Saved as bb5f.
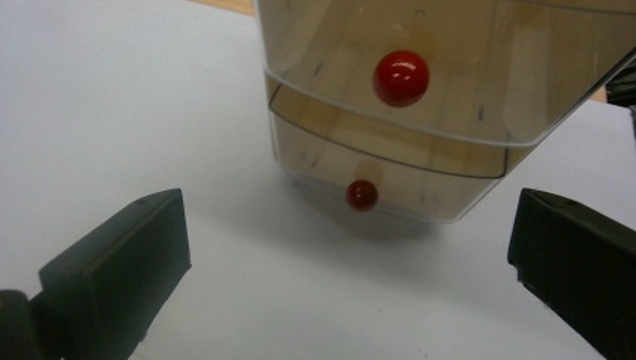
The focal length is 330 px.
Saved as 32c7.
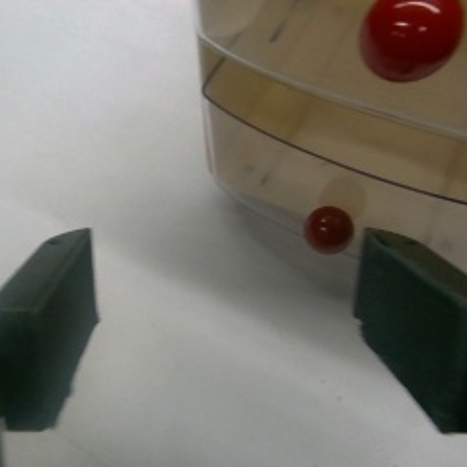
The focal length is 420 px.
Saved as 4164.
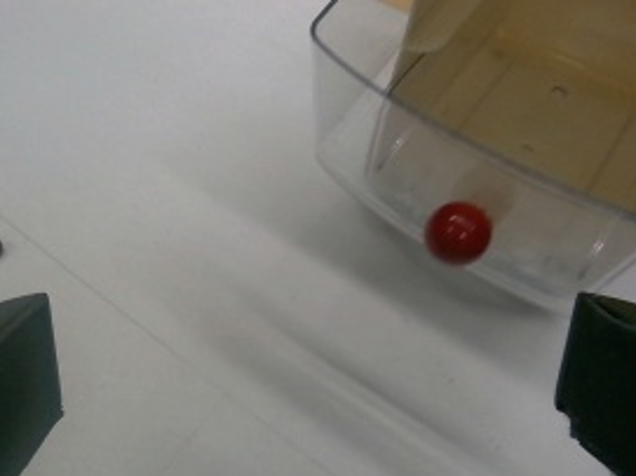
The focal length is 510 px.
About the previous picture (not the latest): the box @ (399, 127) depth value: 0.21 m
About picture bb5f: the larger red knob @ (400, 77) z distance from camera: 0.10 m
